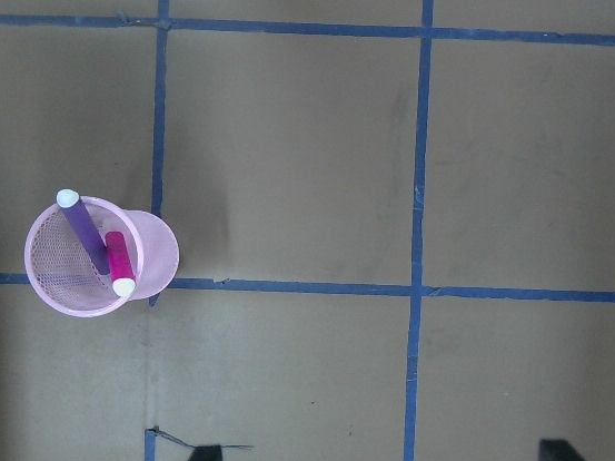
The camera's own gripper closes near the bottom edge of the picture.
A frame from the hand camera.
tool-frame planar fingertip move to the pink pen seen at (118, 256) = Left: 17.9 centimetres, then up: 4.0 centimetres
